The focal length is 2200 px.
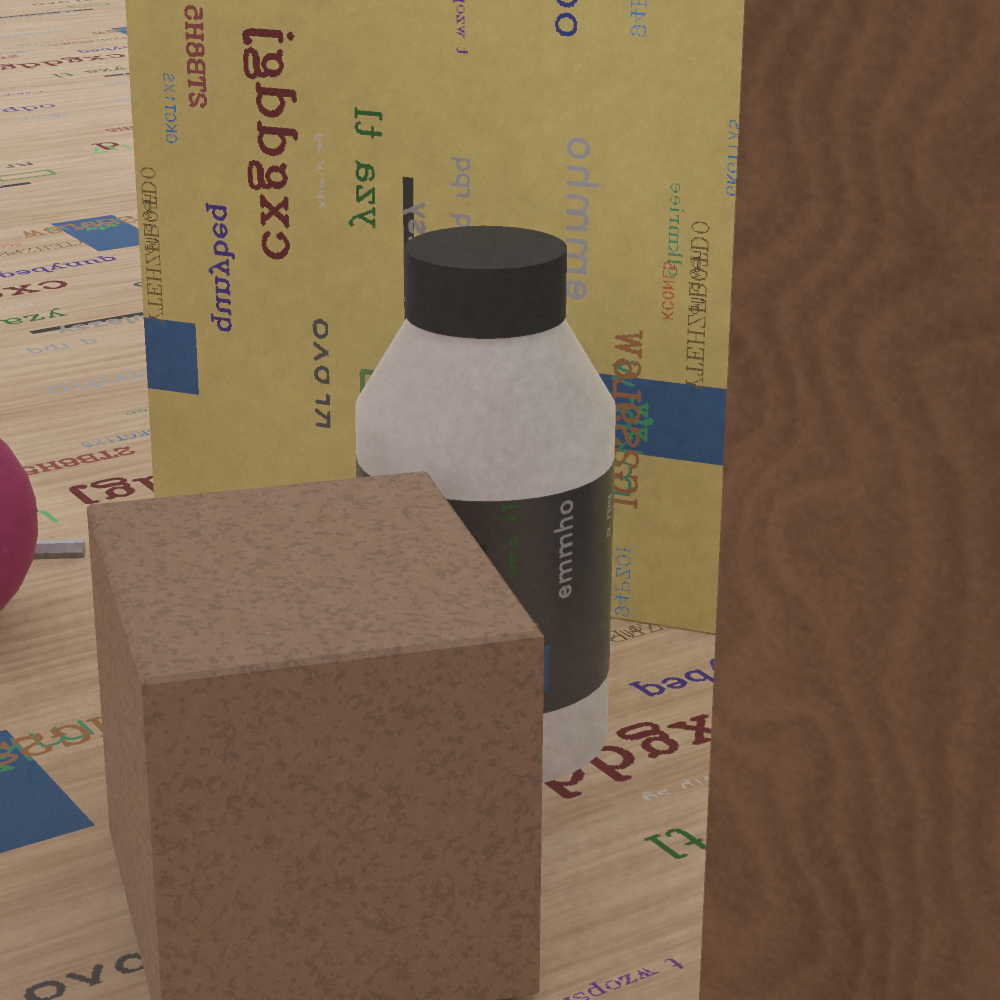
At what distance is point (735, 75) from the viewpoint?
17.26 inches

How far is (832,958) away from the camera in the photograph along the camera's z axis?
10.60 inches

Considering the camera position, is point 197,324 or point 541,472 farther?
point 197,324

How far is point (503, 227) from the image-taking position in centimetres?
41.9

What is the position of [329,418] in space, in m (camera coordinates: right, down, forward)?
(-0.039, -0.018, 0.500)

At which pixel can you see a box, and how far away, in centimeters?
(319,744), 33.0 centimeters

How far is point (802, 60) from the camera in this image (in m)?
0.233

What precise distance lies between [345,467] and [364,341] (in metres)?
0.031

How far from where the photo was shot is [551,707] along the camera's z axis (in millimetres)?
418

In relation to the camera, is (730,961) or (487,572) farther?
(487,572)

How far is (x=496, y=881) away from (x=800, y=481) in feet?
0.397

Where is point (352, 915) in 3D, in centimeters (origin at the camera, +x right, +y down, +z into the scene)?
(-2.3, 6.5, 34.2)

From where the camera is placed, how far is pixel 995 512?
0.240 meters

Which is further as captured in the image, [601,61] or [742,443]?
[601,61]

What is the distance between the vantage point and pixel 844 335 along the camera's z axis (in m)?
0.241

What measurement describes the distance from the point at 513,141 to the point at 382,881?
18.0 cm

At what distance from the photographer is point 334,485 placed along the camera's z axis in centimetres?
38.9
